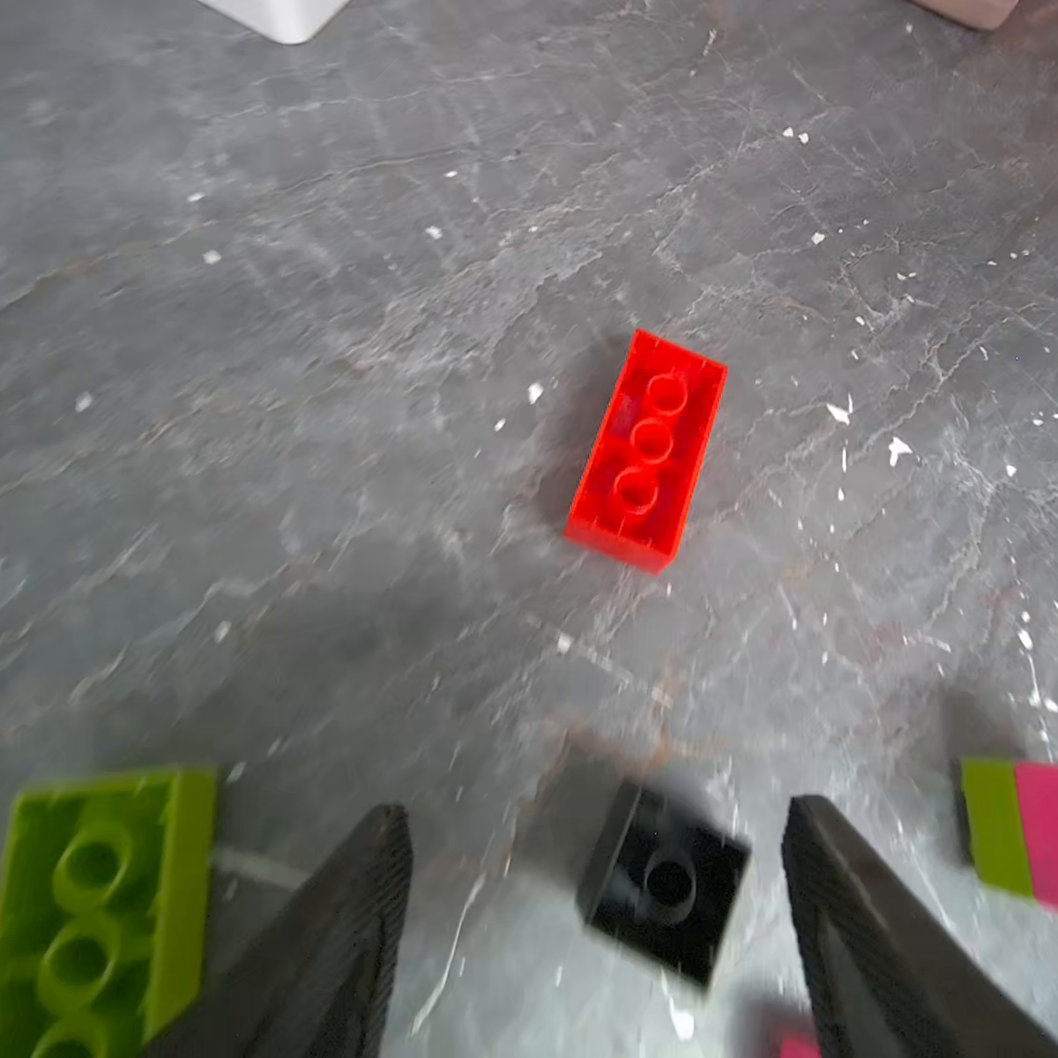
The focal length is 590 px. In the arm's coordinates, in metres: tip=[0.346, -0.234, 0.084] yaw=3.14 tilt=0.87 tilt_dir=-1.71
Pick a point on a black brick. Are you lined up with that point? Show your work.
Black brick: pixel (666, 883)
Going straight down, the gripper lands at: (559, 811)
Error right in the image ≈ 0.024 m
Error up in the image ≈ -0.013 m
Image right, in the arm's axes = (cos(yaw), sin(yaw)) = (cos(3.14), sin(3.14)) = (-1.000, 0.002)
Image up, in the arm's axes = (-sin(yaw), cos(yaw)) = (-0.002, -1.000)
Move = error right × image right + error up × image up = 0.024 × (-1.000, 0.002) + (-0.013) × (-0.002, -1.000) = (-0.024, 0.013) m
New position = tip + move = (0.346, -0.234) + (-0.024, 0.013) = (0.322, -0.221) m
Length of the move = √((-0.024)² + 0.013²) = 0.027 m
Lined up (within 0.02 m)? 0.027 ≥ 0.02, so no
